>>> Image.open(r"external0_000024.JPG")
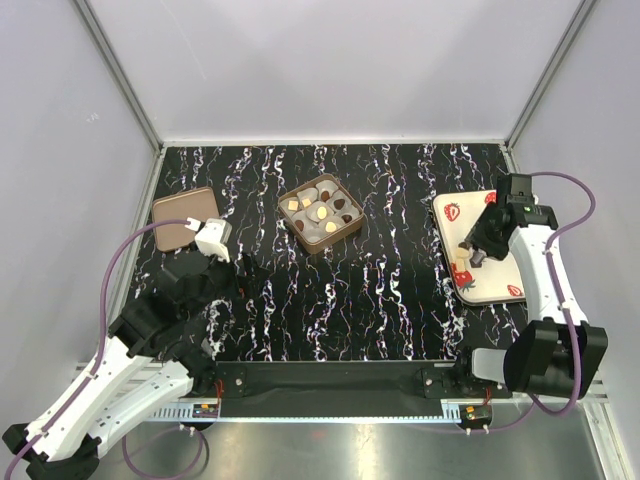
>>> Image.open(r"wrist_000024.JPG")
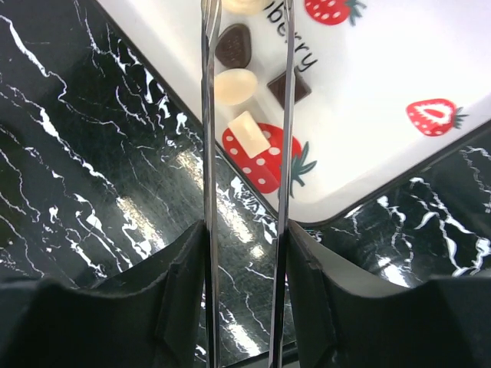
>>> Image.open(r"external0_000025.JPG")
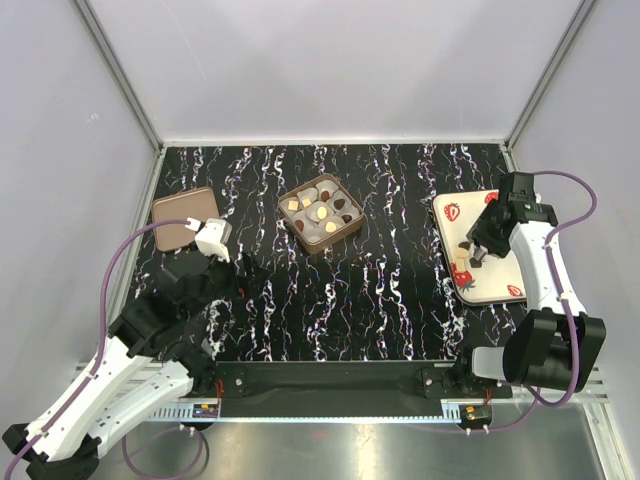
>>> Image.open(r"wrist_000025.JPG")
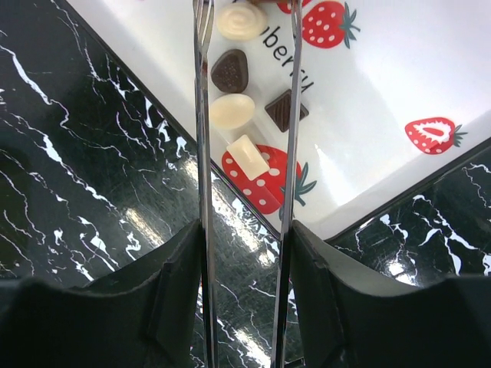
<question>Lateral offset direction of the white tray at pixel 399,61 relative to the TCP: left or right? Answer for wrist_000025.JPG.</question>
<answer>right</answer>
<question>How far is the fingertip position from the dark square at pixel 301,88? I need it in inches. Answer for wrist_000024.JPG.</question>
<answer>5.7</answer>
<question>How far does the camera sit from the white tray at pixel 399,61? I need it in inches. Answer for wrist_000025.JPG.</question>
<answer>8.9</answer>
